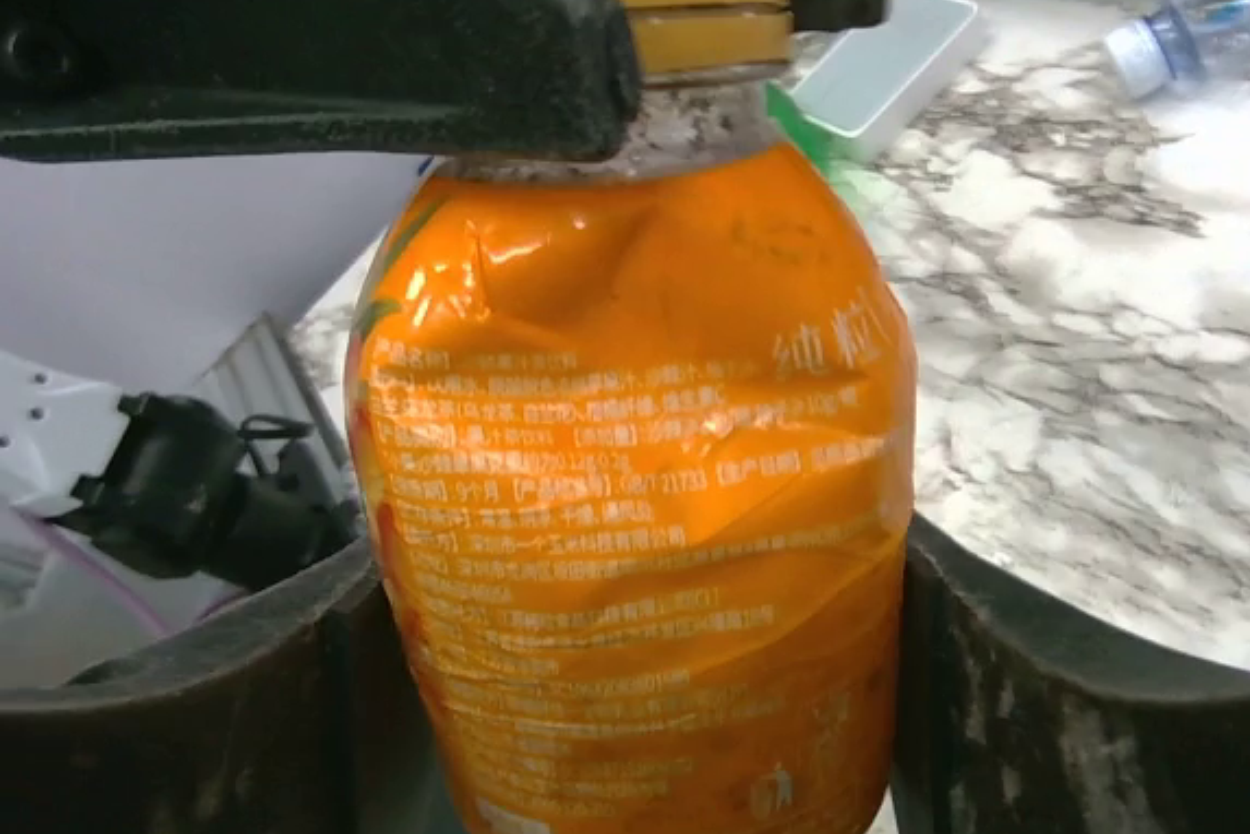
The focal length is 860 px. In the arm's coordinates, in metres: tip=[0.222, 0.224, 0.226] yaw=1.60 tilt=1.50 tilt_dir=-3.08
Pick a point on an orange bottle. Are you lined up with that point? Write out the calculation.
Orange bottle: pixel (633, 376)
Spot straight below the gripper: (671, 504)
Offset right in the picture ~ 0.031 m (measured parallel to the ground, though from here the point appears left of the landing spot)
Offset up in the picture ~ -0.023 m (measured parallel to the ground, though from here the point appears above the landing spot)
Picture right, in the arm's axes = (cos(yaw), sin(yaw)) = (cos(1.60), sin(1.60)) = (-0.029, 1.000)
Picture up, in the arm's axes = (-sin(yaw), cos(yaw)) = (-1.000, -0.029)
Move = offset right * picture right + offset up * picture up = 0.031 * (-0.029, 1.000) + (-0.023) * (-1.000, -0.029) = (0.022, 0.032) m
Target = tip + move = (0.222, 0.224) + (0.022, 0.032) = (0.244, 0.256) m
Length of the move = sqrt(0.022**2 + 0.032**2) = 0.039 m
Lined up (within 0.02 m)? 0.039 >= 0.02, so no
